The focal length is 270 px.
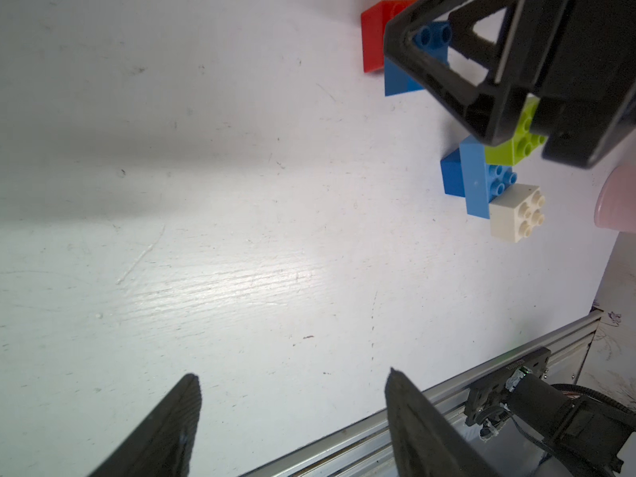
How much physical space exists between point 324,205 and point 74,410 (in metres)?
0.193

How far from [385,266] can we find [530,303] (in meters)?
0.304

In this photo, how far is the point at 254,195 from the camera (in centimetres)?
16.3

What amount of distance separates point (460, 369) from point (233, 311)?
32.3cm

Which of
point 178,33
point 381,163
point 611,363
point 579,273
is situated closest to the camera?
point 178,33

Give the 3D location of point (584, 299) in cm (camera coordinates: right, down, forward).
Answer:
(46.9, 10.1, 51.5)

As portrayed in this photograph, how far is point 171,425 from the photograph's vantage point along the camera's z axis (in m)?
0.071

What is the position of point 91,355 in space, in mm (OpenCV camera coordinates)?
(-129, 62, 142)

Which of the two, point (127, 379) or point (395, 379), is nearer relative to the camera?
point (395, 379)

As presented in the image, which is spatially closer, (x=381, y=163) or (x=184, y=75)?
(x=184, y=75)

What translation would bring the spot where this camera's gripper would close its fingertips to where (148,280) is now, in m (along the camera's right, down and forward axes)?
(-0.090, -0.027, 0.051)

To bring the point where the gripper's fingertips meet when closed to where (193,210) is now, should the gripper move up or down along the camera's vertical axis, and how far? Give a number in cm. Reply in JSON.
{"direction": "up", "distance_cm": 6.5}

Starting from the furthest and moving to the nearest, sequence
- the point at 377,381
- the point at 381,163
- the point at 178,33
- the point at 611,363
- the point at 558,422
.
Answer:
the point at 611,363 > the point at 558,422 > the point at 377,381 > the point at 381,163 > the point at 178,33

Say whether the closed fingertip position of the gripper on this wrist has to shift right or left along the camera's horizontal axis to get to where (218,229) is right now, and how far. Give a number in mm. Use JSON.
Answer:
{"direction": "left", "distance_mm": 53}

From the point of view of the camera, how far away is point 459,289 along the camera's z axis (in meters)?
0.310

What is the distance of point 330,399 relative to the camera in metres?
0.255

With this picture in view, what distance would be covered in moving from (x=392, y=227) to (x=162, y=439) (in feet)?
0.661

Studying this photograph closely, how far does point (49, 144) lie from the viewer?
0.110 m

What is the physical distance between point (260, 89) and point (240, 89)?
0.011 m

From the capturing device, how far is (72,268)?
0.417 ft

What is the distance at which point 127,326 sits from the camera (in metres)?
0.147

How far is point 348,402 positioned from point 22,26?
1.065 feet

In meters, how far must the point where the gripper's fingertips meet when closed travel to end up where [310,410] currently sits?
0.179

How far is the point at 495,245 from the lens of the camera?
1.049 ft

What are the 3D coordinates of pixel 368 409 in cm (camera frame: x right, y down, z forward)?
(5.2, 16.8, 28.8)

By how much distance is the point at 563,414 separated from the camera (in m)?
0.382

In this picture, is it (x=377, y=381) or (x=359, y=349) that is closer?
(x=359, y=349)
